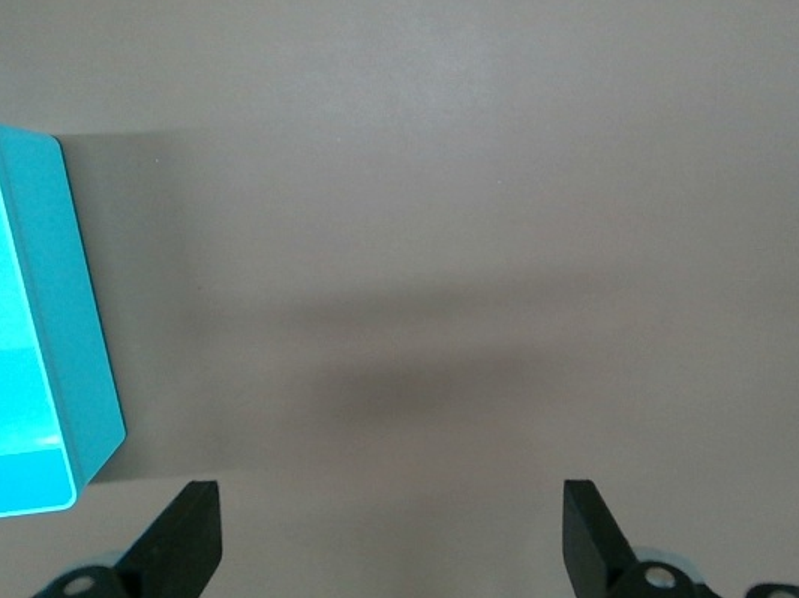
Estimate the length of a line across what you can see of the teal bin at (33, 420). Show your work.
Physical span: about 31.9 cm
Edges: (35, 134), (35, 511)
Span in pixels = 511 - 134 = 377 px
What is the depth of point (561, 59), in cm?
51.1
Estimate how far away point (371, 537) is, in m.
0.599
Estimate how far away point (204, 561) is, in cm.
14.1
